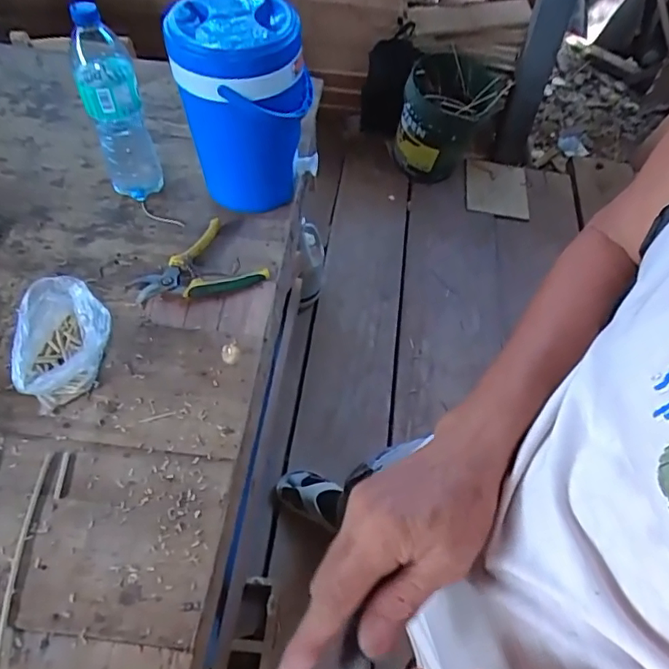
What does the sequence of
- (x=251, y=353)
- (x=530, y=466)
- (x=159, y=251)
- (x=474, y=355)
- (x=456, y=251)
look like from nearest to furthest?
1. (x=530, y=466)
2. (x=251, y=353)
3. (x=159, y=251)
4. (x=474, y=355)
5. (x=456, y=251)

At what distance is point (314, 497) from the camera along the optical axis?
1308 mm

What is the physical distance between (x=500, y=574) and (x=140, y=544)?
1.398 ft

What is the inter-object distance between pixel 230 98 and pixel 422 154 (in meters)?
1.53

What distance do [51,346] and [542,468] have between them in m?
0.63

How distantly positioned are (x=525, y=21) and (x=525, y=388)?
91.49 inches

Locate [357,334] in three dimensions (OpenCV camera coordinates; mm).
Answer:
(79, -1, 1867)

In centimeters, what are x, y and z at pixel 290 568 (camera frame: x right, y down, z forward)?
(-10.0, 53.2, 123.7)

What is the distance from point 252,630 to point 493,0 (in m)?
2.40

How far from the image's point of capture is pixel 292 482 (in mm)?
1334

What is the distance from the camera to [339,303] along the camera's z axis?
1.86m

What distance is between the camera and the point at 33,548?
0.58 meters

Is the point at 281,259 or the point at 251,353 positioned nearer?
the point at 251,353

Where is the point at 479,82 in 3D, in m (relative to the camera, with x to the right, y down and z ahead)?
(0.571, -0.986, 2.158)

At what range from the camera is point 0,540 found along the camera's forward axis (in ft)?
1.93

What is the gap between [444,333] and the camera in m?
1.68

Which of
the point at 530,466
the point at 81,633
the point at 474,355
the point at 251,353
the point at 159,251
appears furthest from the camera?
the point at 474,355

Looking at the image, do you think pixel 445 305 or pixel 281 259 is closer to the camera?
pixel 281 259

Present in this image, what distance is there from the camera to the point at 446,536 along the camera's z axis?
28.7 cm

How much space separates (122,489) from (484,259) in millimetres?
1550

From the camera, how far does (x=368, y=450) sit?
1.40 metres

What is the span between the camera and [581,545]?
0.28 m
